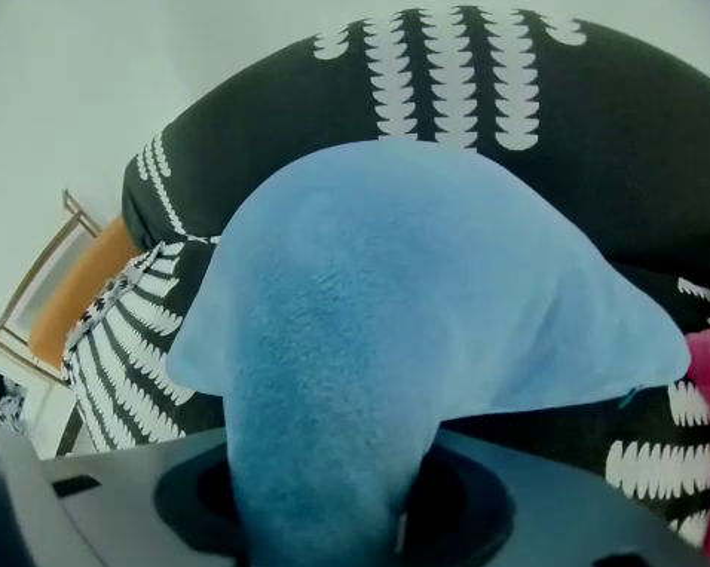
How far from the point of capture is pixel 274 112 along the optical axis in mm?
291

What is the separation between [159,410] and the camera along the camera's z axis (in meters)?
0.212

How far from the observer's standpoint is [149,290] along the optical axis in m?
0.431

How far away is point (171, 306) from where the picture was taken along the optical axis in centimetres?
33.6

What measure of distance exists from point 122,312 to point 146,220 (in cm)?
34.1

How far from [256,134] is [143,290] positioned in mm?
475

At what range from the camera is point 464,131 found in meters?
0.232

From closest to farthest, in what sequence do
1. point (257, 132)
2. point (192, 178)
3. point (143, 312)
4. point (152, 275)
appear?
point (257, 132) < point (143, 312) < point (192, 178) < point (152, 275)

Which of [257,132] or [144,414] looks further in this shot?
[257,132]

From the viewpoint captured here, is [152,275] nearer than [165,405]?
No

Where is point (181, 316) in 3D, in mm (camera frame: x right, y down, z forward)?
(-292, 50, 319)

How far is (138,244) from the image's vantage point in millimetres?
577

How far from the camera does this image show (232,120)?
31.7 centimetres

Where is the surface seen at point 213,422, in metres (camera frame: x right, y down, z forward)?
(-0.158, 0.154, 0.197)

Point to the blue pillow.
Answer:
[309,533]

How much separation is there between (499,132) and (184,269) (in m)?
0.587

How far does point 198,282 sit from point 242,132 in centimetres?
28.2

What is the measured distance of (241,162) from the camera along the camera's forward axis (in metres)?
0.359
